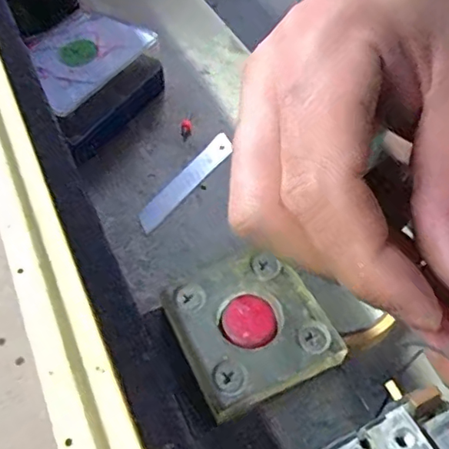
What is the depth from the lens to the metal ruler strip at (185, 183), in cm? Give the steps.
Opposite edges: (141, 227), (229, 140)
True size parallel to the image plane ≈ 8.8 cm
Size in the image = √((229 - 141)² + (227 - 140)²) = 124 px
Focal length ≈ 530 px
Depth = focal length · true size / size in the image = 530 · 8.8 / 124 = 37.6 cm
